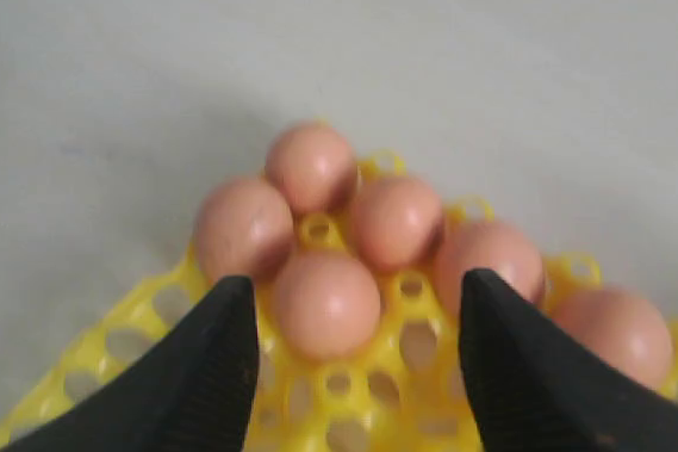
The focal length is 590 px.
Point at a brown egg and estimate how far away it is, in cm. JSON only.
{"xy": [244, 226], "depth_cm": 22.5}
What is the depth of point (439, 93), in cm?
35.3
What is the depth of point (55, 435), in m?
0.07
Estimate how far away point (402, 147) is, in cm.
33.1
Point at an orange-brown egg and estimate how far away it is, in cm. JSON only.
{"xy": [496, 246], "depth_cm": 21.8}
